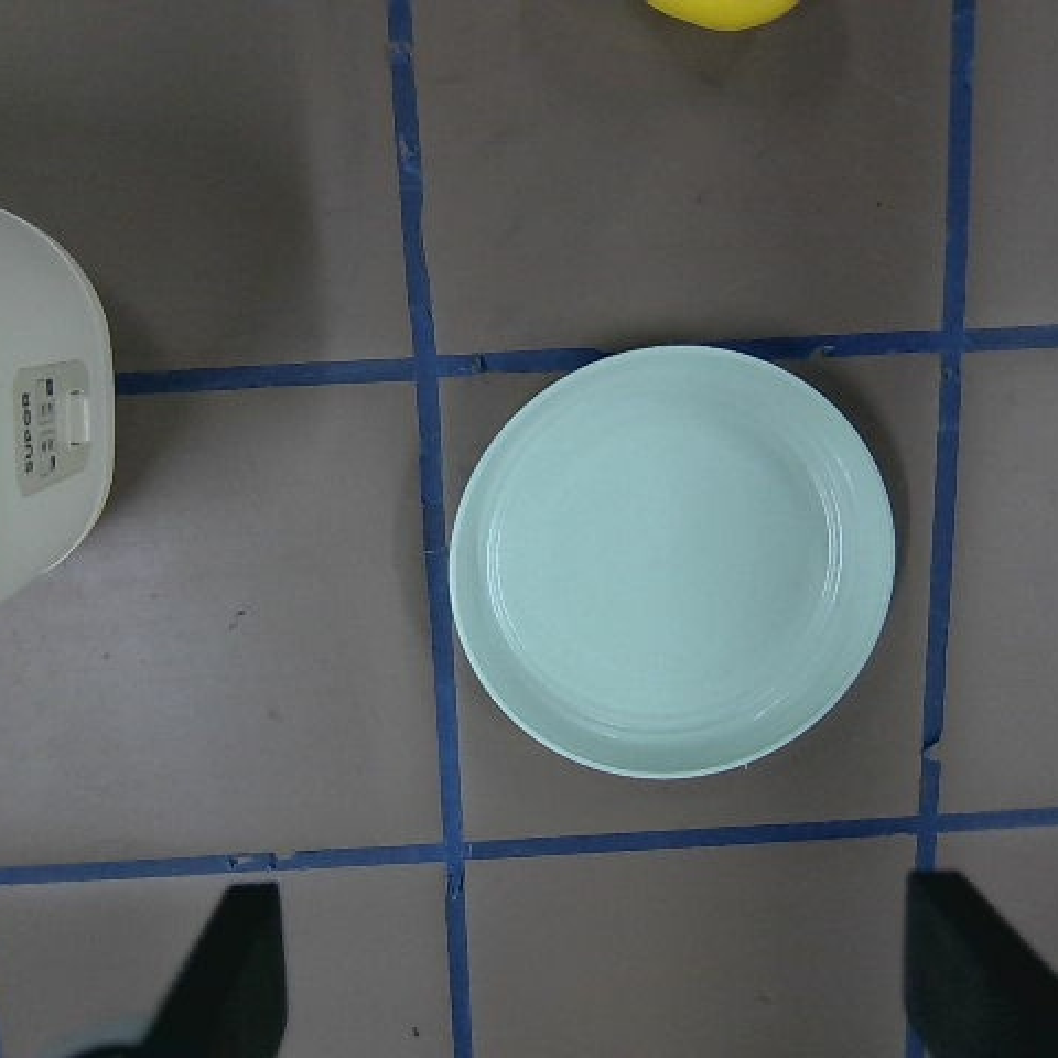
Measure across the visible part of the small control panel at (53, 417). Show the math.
Real size ≈ 4.2 cm
Endpoints: (52, 365), (56, 482)
Size in the image = √((56 − 52)² + (482 − 365)²) = 117 px
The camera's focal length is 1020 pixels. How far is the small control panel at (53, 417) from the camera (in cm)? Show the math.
Depth = focal length × real size ÷ size in the image = 1020 × 4.2 ÷ 117 = 36.6 cm
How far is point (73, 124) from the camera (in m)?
0.436
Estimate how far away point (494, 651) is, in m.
0.475
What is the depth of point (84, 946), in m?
0.521
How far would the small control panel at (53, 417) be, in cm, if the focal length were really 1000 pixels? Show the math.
Depth = focal length × real size ÷ size in the image = 1000 × 4.2 ÷ 117 = 35.9 cm
